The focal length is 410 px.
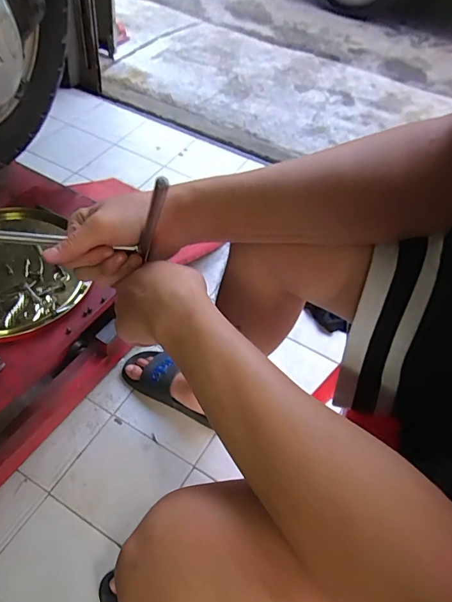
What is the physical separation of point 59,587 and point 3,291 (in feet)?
1.625

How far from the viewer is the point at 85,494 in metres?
0.680

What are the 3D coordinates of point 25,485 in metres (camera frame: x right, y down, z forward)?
(-0.381, 0.351, 0.668)

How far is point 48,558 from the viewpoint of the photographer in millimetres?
601

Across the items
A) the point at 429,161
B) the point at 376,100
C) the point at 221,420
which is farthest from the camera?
the point at 376,100

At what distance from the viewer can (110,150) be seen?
1.404 meters

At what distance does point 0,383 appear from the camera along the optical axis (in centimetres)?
47.2

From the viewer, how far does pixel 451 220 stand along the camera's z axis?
1.323 feet

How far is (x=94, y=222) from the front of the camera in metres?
0.350

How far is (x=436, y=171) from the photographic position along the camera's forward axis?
37.9cm

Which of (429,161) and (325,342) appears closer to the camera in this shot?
(429,161)

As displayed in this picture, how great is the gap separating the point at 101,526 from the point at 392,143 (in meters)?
0.680

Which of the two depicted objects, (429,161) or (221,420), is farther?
(429,161)

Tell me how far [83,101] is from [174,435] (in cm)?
129.9

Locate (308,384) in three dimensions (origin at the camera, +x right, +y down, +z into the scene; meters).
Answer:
(0.173, 0.208, 0.954)

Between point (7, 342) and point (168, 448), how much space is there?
0.404m

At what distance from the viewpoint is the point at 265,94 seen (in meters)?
1.909

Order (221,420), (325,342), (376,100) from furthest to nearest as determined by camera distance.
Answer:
(376,100) → (325,342) → (221,420)

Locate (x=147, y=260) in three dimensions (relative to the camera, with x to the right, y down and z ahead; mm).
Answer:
(-79, -30, 394)

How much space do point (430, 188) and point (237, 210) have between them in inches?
5.94

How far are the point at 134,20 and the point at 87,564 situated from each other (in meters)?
2.420

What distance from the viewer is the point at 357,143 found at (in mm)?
400
